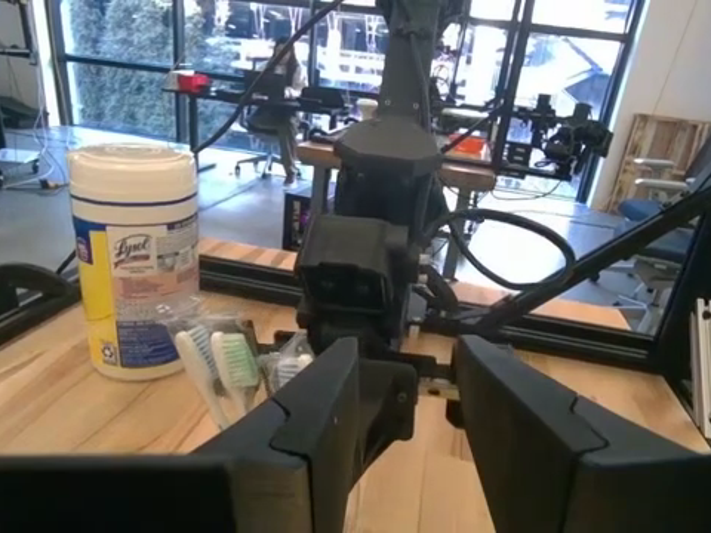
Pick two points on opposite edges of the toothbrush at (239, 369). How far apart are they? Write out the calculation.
True size ≈ 2.1 cm
Opposite edges: (219, 377), (256, 364)
Size in pixels = sqrt((256 - 219)^2 + (377 - 364)^2) = 39 px
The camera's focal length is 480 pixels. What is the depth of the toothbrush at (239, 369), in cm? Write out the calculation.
Depth = focal length * true size / size in pixels = 480 * 2.1 / 39 = 25.8 cm
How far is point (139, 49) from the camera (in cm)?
468.2
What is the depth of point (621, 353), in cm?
60.2
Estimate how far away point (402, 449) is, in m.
0.43
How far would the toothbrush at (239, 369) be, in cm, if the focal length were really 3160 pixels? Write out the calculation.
Depth = focal length * true size / size in pixels = 3160 * 2.1 / 39 = 170.2 cm
